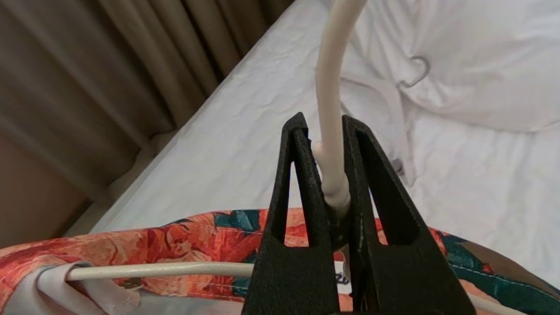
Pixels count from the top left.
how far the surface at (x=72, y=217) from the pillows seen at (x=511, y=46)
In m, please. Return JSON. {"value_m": 1.758}
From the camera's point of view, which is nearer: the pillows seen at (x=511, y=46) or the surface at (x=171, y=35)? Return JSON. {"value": "pillows seen at (x=511, y=46)"}
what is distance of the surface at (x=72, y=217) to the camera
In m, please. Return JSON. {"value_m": 1.720}
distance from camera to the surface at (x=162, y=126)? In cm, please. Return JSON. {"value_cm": 187.4}
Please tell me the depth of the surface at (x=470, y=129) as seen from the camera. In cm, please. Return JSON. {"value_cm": 89.8}
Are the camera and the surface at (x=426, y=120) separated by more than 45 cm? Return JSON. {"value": true}
